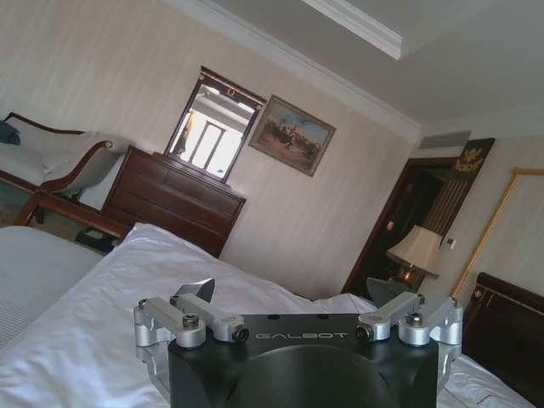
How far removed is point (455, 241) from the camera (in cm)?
255.6

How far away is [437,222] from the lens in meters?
2.817

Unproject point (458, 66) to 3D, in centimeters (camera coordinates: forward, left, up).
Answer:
(239.3, -133.4, 101.8)

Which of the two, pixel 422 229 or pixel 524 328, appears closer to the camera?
pixel 524 328

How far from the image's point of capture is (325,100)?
3507 millimetres

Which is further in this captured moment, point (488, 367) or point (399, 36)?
point (399, 36)

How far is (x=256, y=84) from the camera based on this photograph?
3373mm

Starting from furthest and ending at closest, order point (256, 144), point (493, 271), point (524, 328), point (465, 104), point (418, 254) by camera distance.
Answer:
point (256, 144), point (465, 104), point (418, 254), point (493, 271), point (524, 328)

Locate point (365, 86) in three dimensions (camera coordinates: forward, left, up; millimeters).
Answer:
(3387, -939, 1236)

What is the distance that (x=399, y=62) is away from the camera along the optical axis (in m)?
2.688

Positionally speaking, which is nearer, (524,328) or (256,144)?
(524,328)

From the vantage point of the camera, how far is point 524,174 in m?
2.253

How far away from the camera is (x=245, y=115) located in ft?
11.015

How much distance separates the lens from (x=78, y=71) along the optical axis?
3.092 m

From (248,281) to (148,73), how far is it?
2.572 m

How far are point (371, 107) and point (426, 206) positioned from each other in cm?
120.1

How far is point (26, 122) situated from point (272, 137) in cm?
227.8

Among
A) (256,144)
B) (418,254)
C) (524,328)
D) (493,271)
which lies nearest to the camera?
(524,328)

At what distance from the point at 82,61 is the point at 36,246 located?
2482mm

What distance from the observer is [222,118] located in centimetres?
332.8

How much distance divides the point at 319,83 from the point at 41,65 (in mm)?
2633

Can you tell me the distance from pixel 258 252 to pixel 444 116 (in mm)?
2302

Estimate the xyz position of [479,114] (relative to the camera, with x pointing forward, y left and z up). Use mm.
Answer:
(2872, -1784, 810)
